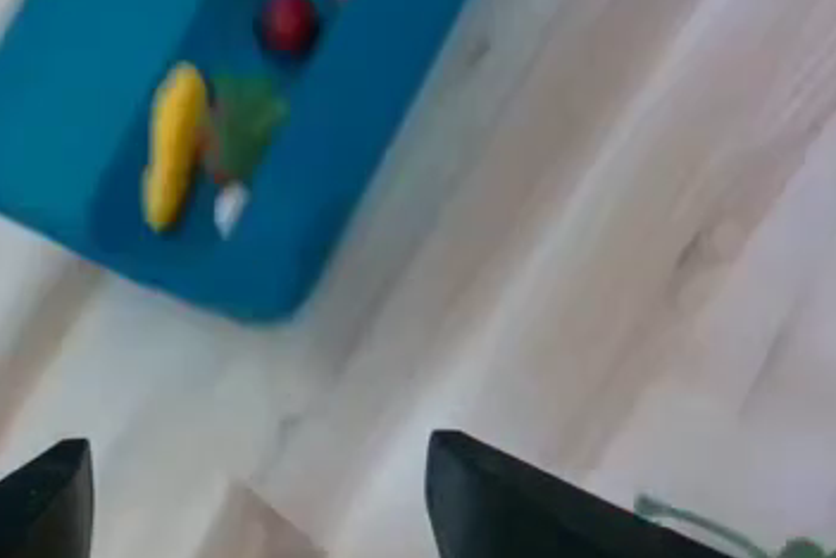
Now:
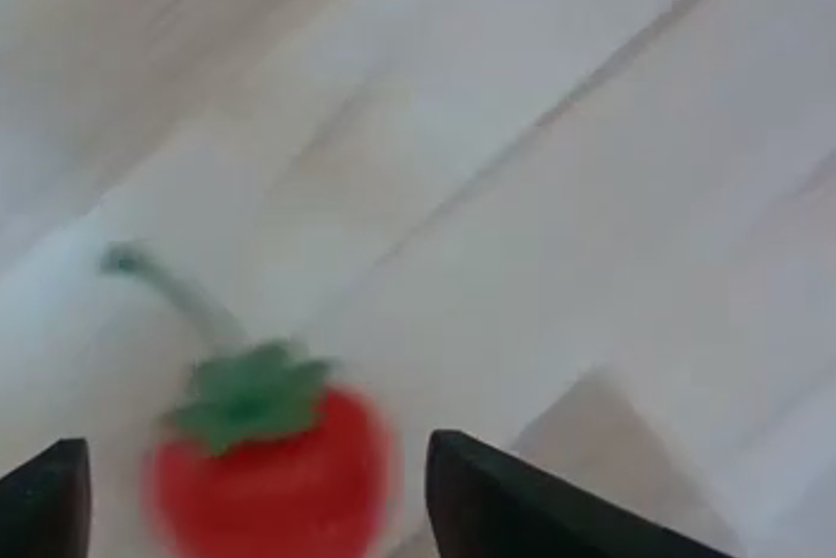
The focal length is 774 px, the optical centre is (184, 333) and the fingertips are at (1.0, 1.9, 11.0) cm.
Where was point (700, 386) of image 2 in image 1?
out of view
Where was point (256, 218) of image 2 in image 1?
[733, 447]
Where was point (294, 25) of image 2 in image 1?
[706, 296]
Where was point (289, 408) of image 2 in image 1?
out of view
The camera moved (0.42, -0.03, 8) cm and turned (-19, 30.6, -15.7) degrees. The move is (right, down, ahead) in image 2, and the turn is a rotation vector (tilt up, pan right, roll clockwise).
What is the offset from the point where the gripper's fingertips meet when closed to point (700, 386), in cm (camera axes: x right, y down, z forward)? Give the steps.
Match in image 1: out of view, so can't triangulate
Depth ≈ 15.1 cm
Right of the camera = (x − centre x) × depth ÷ focal length = (700 − 184) × 15.1 ÷ 774 = 10.1 cm
Down from the camera = (y − centre y) × depth ÷ focal length = (386 − 333) × 15.1 ÷ 774 = 1.0 cm
From the fingertips = (right, down, depth) − fingertips = (10.1, 1.0, 15.1) − (1.0, 1.9, 11.0) = (9.1, -0.9, 4.1) cm
If I closed now, would that point be between the fingertips? no
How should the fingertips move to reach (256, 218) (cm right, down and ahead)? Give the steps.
Match in image 1: (733, 447)
Lens distortion: small, but the point shifts too little to triangulate reliably
Depth ≈ 14.8 cm
Right of the camera = (x − centre x) × depth ÷ focal length = (256 − 184) × 14.8 ÷ 774 = 1.4 cm
Down from the camera = (y − centre y) × depth ÷ focal length = (218 − 333) × 14.8 ÷ 774 = -2.2 cm
From the fingertips = (right, down, depth) − fingertips = (1.4, -2.2, 14.8) − (1.0, 1.9, 11.0) = (0.4, -4.1, 3.8) cm
If I closed now, would that point be between the fingertips? no
